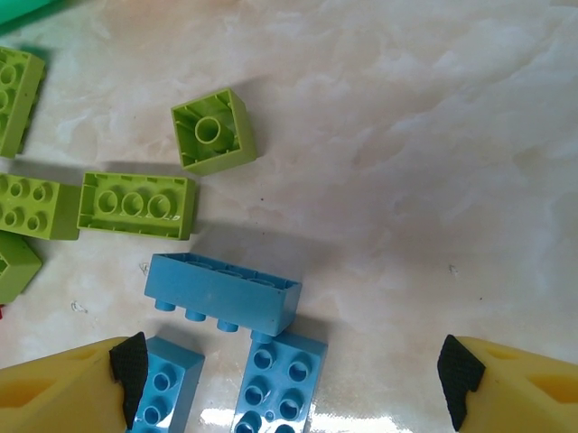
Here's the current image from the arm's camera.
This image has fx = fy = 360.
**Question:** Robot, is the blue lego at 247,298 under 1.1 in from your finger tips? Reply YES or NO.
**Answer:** NO

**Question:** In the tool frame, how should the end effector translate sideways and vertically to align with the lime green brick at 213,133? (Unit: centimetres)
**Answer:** Move 3.7 cm left and 3.5 cm up.

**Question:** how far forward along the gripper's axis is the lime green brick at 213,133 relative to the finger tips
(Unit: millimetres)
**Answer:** Around 107 mm to go.

